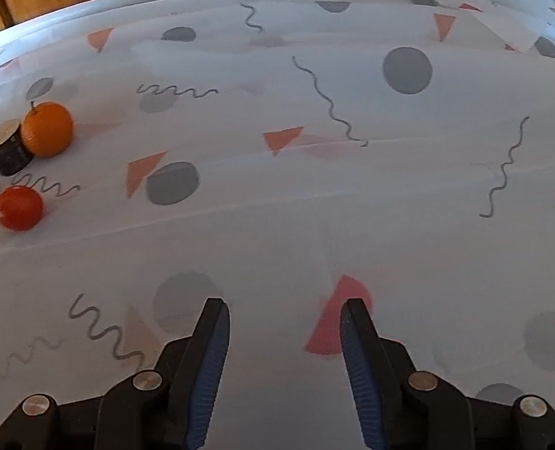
<question>What distance is the spot at (199, 277) from the camera at? Measure in inches. Format: JSON</question>
<answer>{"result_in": 6.7}</answer>
<question>is the spot at (136, 307) closer than 4 inches to the camera
Format: JSON</question>
<answer>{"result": false}</answer>
<question>So how far away from us is the spot at (0, 245) in this picture? Measure in inches. Format: JSON</question>
<answer>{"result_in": 7.3}</answer>
